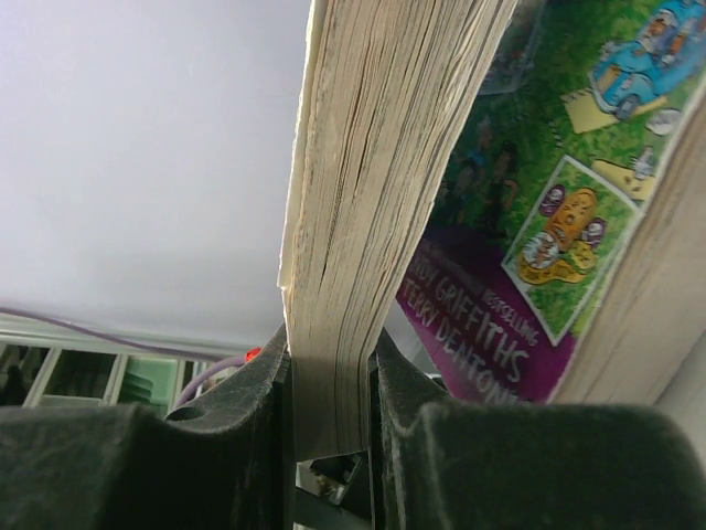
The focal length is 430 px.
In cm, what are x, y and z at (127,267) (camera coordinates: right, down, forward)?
(-36.8, -0.1, 68.9)

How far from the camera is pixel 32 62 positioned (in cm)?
49.9

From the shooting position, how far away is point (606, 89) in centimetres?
10.3

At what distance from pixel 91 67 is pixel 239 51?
0.581 feet

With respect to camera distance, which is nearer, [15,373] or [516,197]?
[516,197]

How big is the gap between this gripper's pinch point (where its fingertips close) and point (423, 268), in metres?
0.053

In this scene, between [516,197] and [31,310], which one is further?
[31,310]

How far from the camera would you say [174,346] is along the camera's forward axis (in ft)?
2.568

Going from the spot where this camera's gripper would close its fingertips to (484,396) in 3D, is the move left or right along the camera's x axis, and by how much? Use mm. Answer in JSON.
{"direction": "right", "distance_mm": 45}

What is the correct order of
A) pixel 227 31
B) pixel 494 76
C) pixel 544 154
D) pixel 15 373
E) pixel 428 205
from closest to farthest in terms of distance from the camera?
pixel 428 205 → pixel 544 154 → pixel 494 76 → pixel 227 31 → pixel 15 373

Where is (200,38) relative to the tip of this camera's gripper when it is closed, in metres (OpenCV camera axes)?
(-0.180, -0.292, 0.359)

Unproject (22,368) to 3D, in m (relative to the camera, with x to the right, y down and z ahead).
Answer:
(-1.721, 0.515, 2.199)

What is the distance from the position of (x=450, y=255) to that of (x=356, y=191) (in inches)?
3.25

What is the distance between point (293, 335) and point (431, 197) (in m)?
0.045

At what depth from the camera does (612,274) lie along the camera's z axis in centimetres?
9.5

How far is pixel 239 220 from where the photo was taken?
0.670m

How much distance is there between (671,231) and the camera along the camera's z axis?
0.303 ft

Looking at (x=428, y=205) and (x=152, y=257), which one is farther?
(x=152, y=257)

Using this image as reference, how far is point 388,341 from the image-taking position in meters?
0.114

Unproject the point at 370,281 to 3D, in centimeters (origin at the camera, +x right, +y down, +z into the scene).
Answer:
(0.3, 0.3, 10.0)

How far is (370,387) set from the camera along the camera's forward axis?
3.35 inches

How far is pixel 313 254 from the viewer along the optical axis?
95 mm

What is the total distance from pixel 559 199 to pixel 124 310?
782 mm

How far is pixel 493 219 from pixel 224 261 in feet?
2.065

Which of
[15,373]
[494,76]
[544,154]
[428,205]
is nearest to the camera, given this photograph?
[428,205]

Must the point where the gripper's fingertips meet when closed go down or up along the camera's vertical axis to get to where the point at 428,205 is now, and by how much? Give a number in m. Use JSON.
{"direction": "up", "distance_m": 0.033}

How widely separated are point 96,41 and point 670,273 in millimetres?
604
